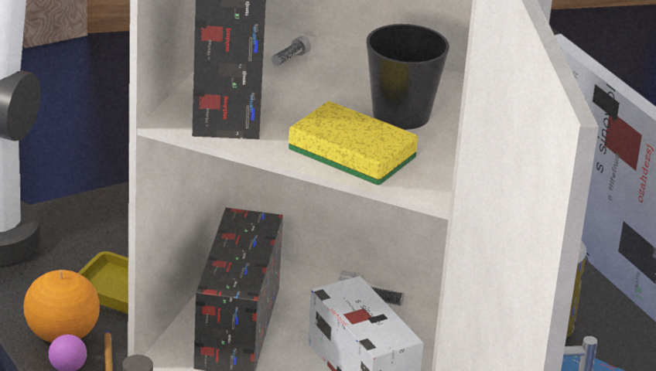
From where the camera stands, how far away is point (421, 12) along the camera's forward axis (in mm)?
2049

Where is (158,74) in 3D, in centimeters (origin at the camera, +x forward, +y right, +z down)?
(195.3, -16.6, -10.9)

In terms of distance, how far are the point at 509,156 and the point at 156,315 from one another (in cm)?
62.2

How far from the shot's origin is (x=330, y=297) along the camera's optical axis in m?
2.094

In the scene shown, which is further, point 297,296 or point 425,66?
point 297,296

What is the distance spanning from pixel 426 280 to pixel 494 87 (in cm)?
58.7

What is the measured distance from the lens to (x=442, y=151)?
1.931 m

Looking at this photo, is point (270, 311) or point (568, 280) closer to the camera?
point (568, 280)

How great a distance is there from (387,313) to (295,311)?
0.502ft

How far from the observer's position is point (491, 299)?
1689 millimetres

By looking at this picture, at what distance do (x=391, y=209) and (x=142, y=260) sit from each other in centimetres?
30.4

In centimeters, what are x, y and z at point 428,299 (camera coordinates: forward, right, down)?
(222.7, 11.2, 12.8)

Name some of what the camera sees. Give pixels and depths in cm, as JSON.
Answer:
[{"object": "box", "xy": [237, 291], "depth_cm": 204.7}, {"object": "cup", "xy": [404, 73], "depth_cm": 191.5}]

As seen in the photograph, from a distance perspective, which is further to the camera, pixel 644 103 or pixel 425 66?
pixel 644 103

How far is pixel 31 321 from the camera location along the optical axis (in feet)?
6.893

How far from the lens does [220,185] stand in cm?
219.7

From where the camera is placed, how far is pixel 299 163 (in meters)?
1.897

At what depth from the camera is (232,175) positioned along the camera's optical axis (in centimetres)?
222.3
